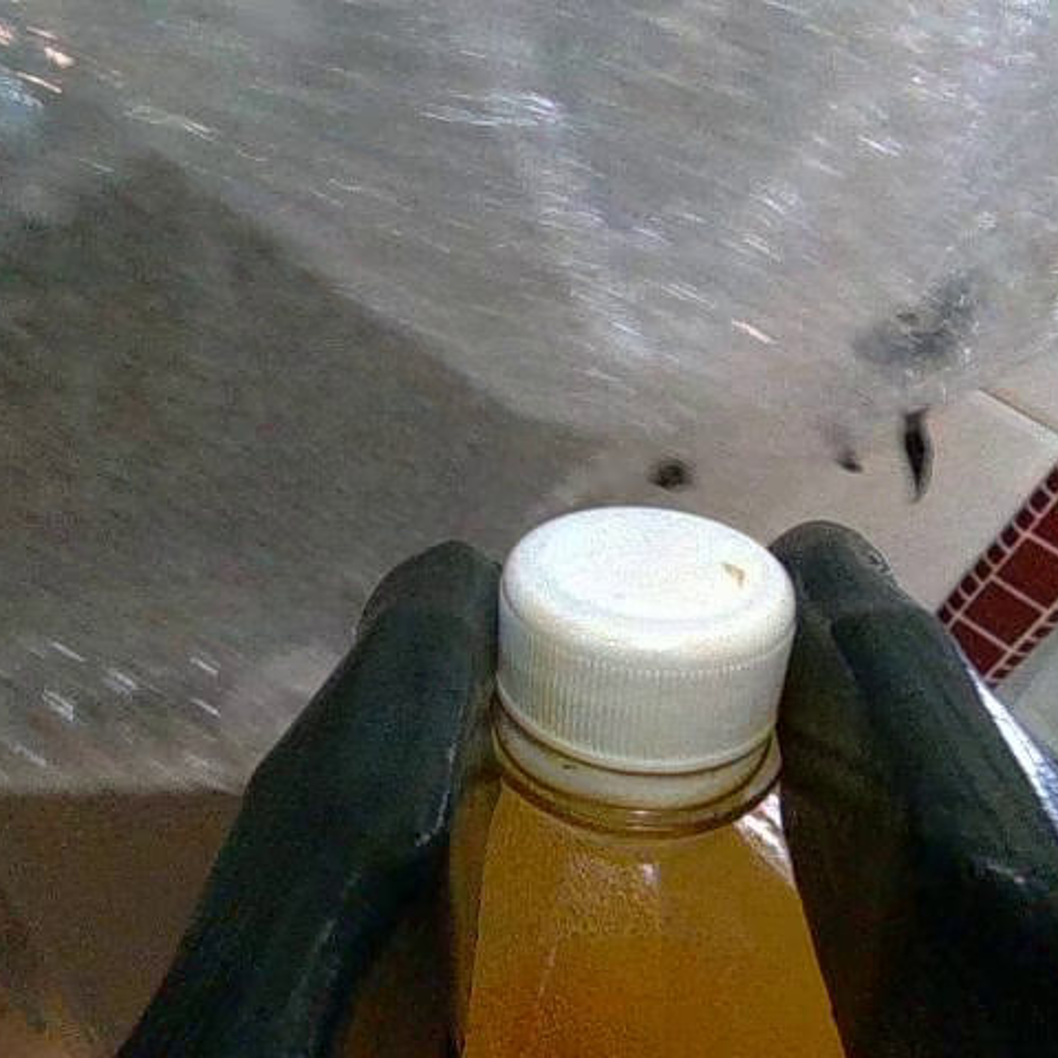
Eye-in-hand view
The real-world width of the white cap is close to 2.5 cm.
The estimated depth of the white cap from the camera is 7.3 cm.
